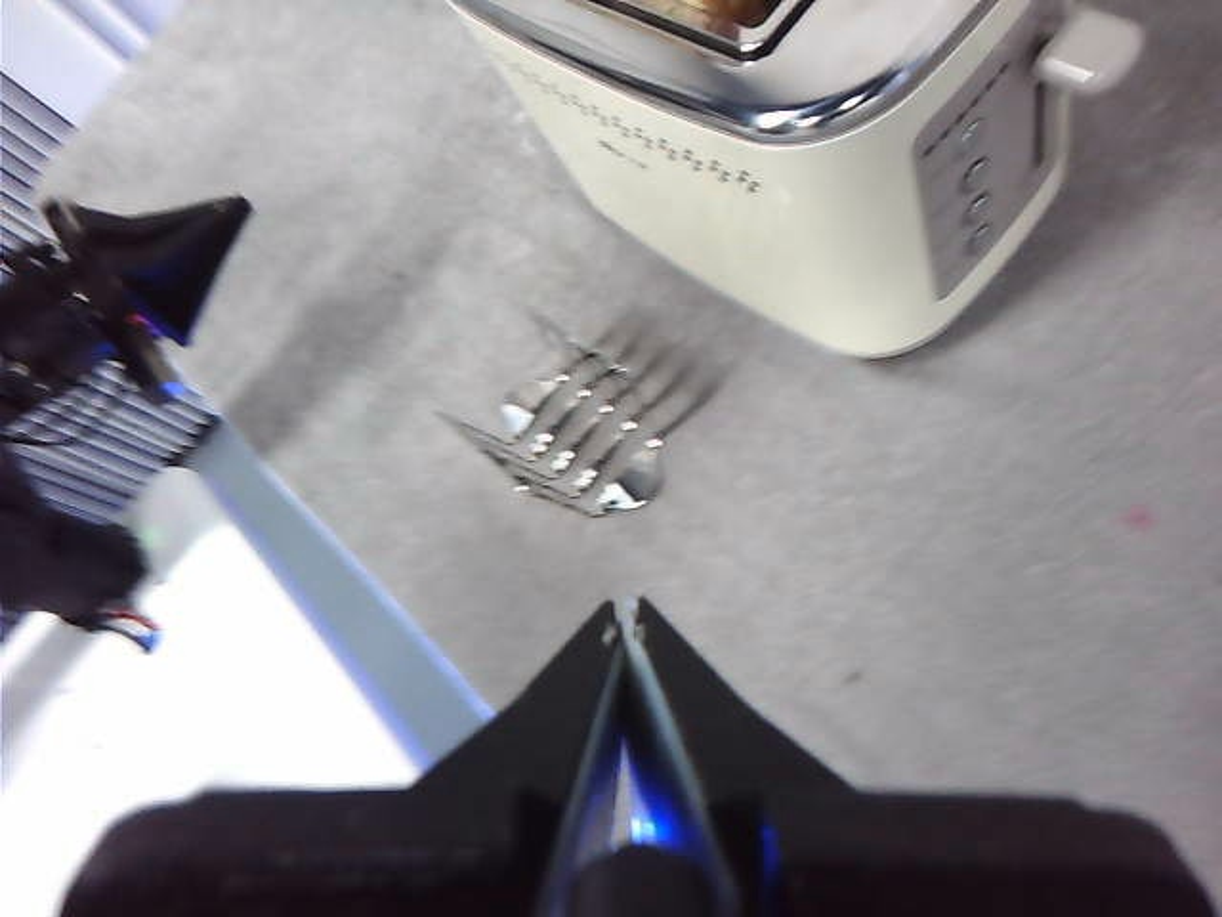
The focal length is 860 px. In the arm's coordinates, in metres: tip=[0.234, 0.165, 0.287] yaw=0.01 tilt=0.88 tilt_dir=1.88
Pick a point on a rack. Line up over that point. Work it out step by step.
Rack: pixel (583, 430)
Where the gripper would land: (851, 809)
Error right in the image: about -0.125 m
Error up in the image: about 0.198 m
Image right, in the arm's axes = (cos(yaw), sin(yaw)) = (cos(0.01), sin(0.01)) = (1.000, 0.010)
Image up, in the arm's axes = (-sin(yaw), cos(yaw)) = (-0.010, 1.000)
Move = error right * image right + error up * image up = -0.125 * (1.000, 0.010) + 0.198 * (-0.010, 1.000) = (-0.127, 0.197) m
New position = tip + move = (0.234, 0.165) + (-0.127, 0.197) = (0.107, 0.362) m
Length of the move = sqrt((-0.127)^2 + 0.197^2) = 0.234 m
Lined up to begin with (within 0.02 m)? 0.234 >= 0.02, so no
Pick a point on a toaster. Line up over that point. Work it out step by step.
Toaster: pixel (802, 155)
Where the gripper would land: (851, 809)
Error right in the image: about 0.024 m (as if seen from straight overhead; perspective puts the point's pixel left of the landing spot)
Error up in the image: about 0.186 m
Image right, in the arm's axes = (cos(yaw), sin(yaw)) = (cos(0.01), sin(0.01)) = (1.000, 0.010)
Image up, in the arm's axes = (-sin(yaw), cos(yaw)) = (-0.010, 1.000)
Move = error right * image right + error up * image up = 0.024 * (1.000, 0.010) + 0.186 * (-0.010, 1.000) = (0.022, 0.186) m
New position = tip + move = (0.234, 0.165) + (0.022, 0.186) = (0.256, 0.351) m
Length of the move = sqrt(0.022^2 + 0.186^2) = 0.187 m
Lined up to begin with (within 0.02 m)? 0.187 >= 0.02, so no
